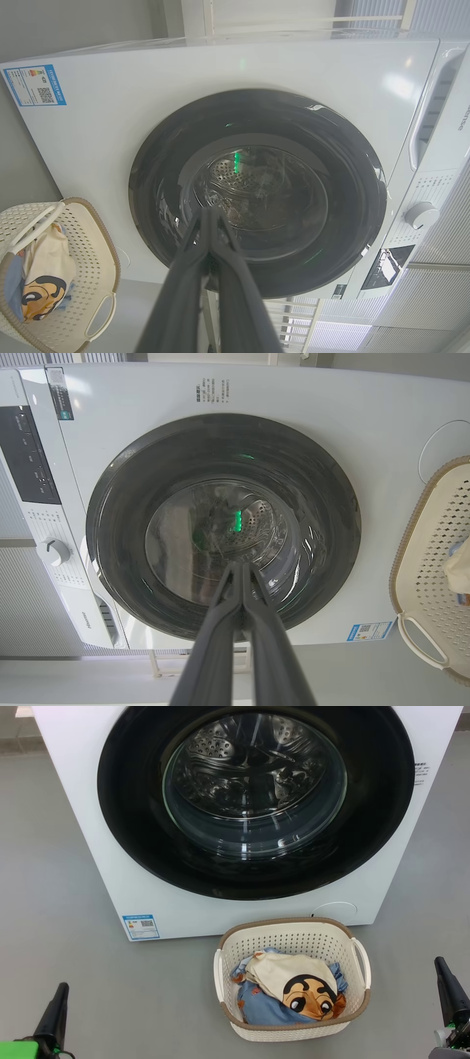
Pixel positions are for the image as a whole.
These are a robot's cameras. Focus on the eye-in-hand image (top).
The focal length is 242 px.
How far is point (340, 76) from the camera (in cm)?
32.5
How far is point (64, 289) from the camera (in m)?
0.457
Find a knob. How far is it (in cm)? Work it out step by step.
Pixel: (422, 216)
Edges: (411, 226), (432, 205)
Size in pixels = √((432 − 411)² + (226 − 205)²) = 30 px
True size ≈ 5.0 cm
Distance = focal length × true size / size in pixels = 242 × 5.0 / 30 = 40.3 cm
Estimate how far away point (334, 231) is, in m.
0.449
